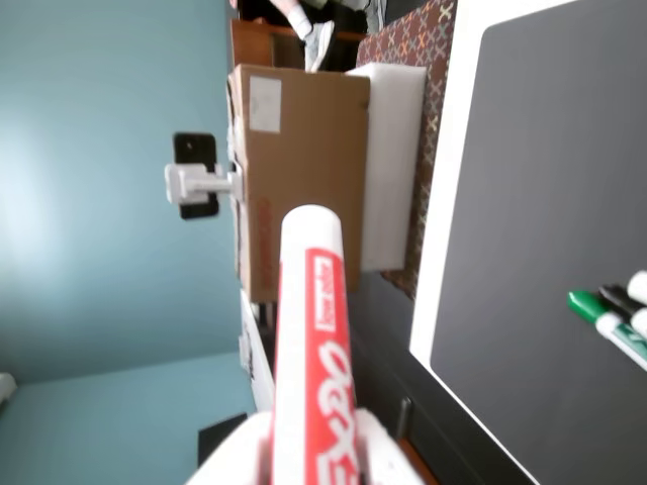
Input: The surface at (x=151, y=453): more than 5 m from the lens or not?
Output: No
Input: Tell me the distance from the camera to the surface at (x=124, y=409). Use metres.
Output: 2.63
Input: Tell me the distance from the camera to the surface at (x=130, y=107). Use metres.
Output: 2.45
